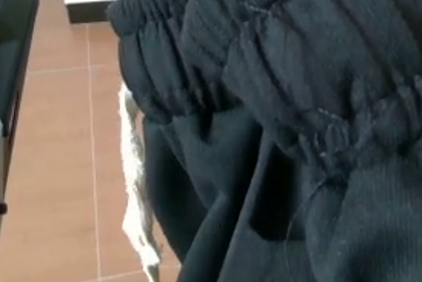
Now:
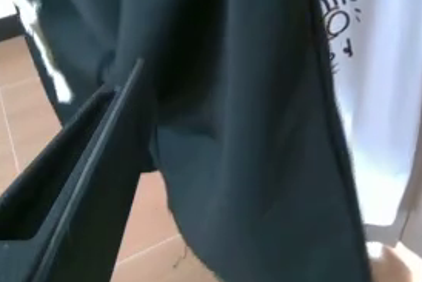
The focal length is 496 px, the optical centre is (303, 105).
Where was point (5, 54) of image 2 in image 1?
[102, 35]
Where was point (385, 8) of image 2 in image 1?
out of view
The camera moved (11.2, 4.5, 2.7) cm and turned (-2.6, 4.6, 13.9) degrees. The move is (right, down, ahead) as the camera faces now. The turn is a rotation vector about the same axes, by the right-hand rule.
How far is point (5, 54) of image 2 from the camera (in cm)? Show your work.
Match in image 1: (102, 35)
Lens distortion: too large to triangulate
Estimated depth: about 172.0 cm
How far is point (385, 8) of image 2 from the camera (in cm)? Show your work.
Match in image 1: out of view, so can't triangulate
Estimated depth: about 70.3 cm
